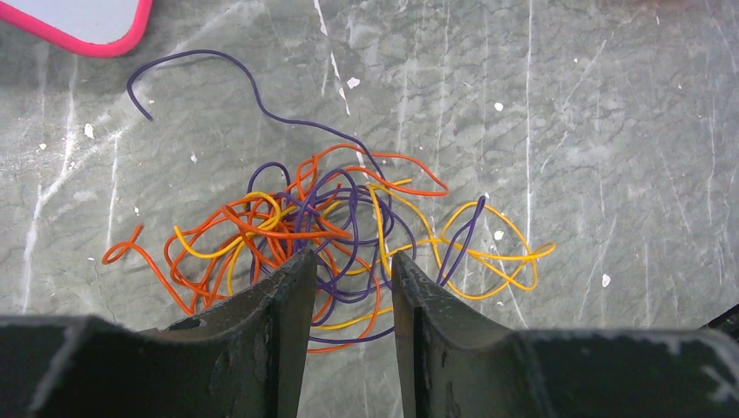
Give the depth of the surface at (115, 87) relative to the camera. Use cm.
19.0

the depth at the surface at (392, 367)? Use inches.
8.8

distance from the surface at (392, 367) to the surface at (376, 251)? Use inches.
2.7

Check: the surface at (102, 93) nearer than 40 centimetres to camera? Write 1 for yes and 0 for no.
1

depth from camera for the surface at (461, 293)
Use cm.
24.5

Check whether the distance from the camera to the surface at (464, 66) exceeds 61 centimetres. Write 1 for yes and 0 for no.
0

